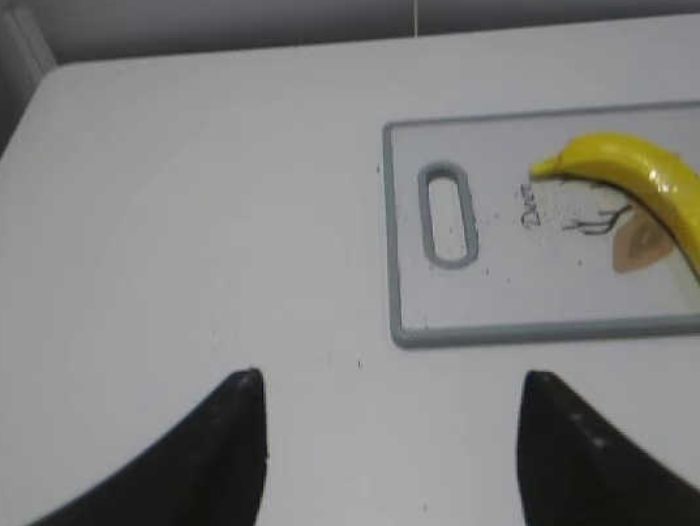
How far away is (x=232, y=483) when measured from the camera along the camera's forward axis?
0.099 meters

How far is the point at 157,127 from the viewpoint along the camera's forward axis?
607 millimetres

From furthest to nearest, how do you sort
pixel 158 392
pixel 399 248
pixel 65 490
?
pixel 399 248 > pixel 158 392 > pixel 65 490

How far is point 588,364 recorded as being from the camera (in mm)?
407

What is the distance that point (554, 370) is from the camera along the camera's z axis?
0.406 metres

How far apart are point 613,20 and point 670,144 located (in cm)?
23.3

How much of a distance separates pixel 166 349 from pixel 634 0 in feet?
1.908

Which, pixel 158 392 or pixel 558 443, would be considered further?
pixel 158 392

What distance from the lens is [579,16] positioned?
2.225 feet

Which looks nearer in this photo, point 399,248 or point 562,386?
point 562,386

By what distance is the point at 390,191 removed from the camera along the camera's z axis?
0.517 m

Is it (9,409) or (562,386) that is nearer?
(562,386)

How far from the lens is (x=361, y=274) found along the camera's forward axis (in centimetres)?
47.1

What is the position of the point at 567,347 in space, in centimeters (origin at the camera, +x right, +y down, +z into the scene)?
(14.3, 5.6, 41.6)

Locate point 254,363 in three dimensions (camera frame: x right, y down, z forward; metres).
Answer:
(-0.064, 0.067, 0.434)

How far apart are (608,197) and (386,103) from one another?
221 millimetres

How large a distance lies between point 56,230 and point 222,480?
0.495 metres

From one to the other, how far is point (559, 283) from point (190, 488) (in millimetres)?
396

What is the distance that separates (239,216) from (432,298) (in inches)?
6.98

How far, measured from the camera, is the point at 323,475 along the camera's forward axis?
38.1cm

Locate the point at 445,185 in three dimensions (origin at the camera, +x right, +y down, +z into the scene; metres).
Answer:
(0.078, -0.063, 0.517)

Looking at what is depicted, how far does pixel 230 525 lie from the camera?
0.099 meters

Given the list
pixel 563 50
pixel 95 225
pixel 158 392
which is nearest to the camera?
pixel 158 392
